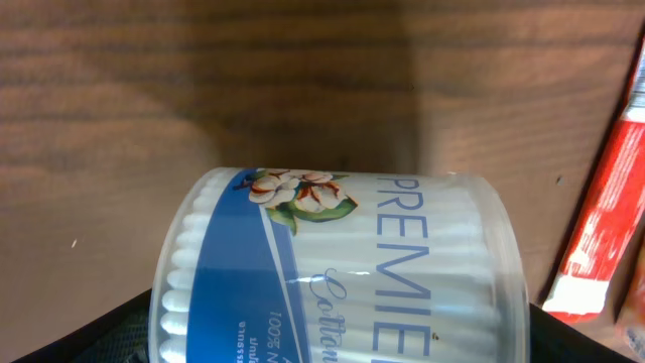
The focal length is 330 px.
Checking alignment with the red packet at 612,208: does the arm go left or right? right
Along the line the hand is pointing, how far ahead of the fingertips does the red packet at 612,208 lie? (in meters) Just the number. 0.063
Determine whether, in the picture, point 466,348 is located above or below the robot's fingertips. below
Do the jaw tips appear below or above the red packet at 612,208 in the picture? below
